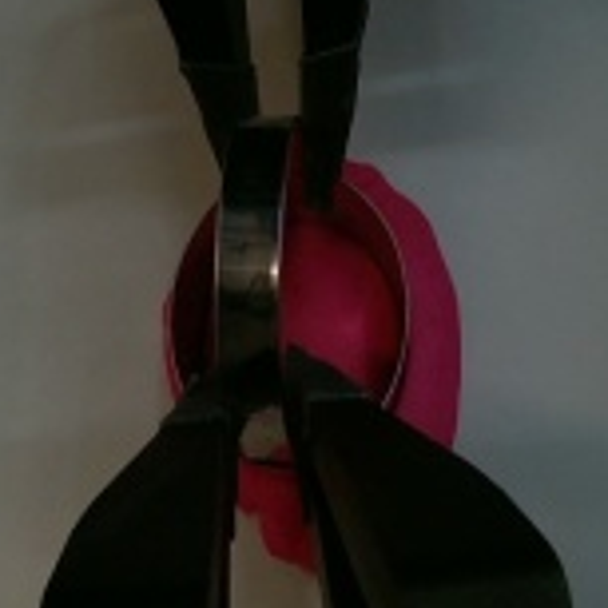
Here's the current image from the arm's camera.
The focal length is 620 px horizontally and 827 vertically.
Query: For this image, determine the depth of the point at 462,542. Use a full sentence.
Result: The point at 462,542 sits 3.1 in from the camera.
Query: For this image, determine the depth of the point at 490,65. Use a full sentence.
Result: The point at 490,65 sits 7.4 in from the camera.
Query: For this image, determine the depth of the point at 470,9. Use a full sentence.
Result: The point at 470,9 sits 7.5 in from the camera.
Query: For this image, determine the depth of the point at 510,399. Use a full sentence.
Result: The point at 510,399 sits 6.8 in from the camera.
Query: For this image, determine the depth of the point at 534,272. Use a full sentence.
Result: The point at 534,272 sits 7.0 in from the camera.
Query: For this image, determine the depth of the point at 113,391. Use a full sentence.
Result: The point at 113,391 sits 7.3 in from the camera.
